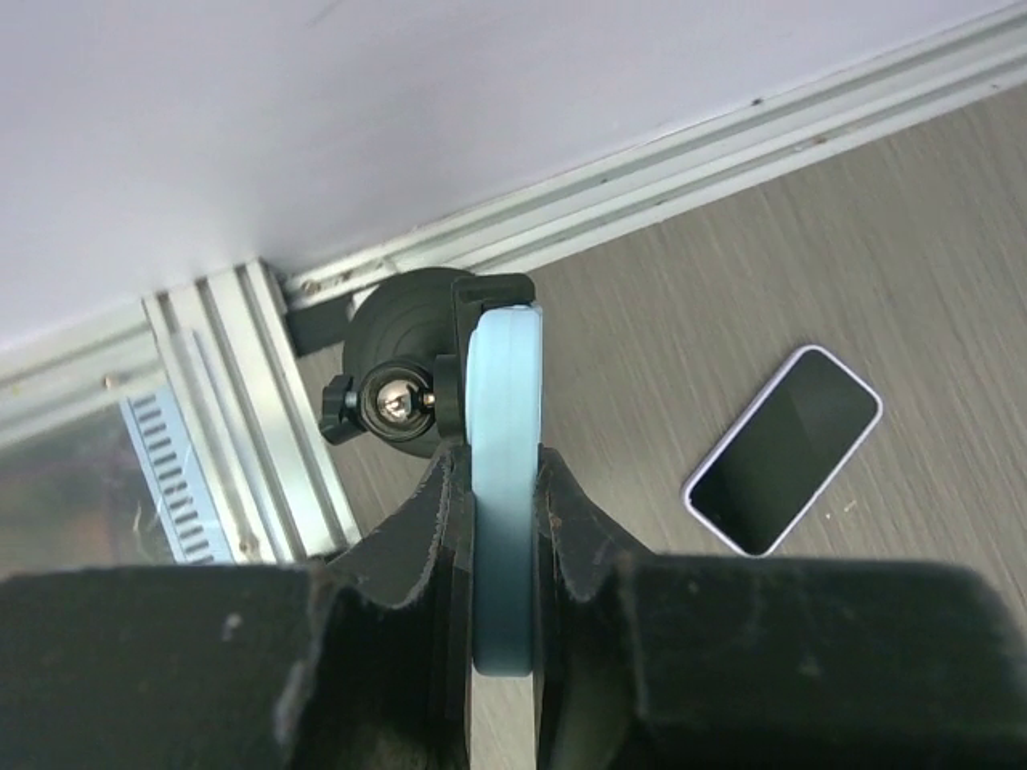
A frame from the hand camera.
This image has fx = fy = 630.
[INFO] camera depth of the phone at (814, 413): 44 cm
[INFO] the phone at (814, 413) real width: 8 cm
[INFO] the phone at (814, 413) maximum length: 15 cm
